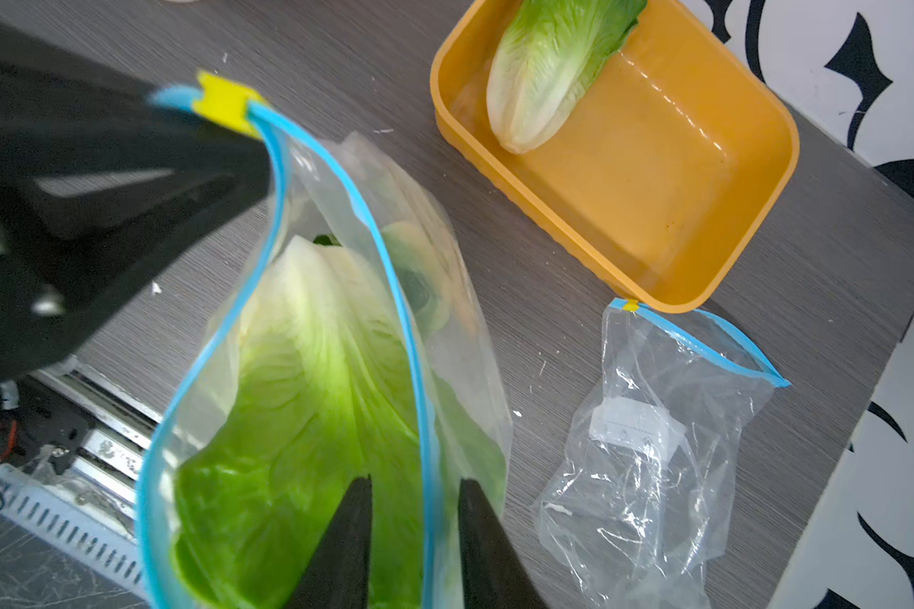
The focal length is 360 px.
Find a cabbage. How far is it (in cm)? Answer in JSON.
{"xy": [574, 22], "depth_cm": 30.7}
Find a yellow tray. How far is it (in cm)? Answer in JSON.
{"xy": [653, 186], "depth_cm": 41.6}
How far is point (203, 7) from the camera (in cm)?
38.7
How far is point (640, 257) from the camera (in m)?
0.415
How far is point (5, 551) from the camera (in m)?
0.353
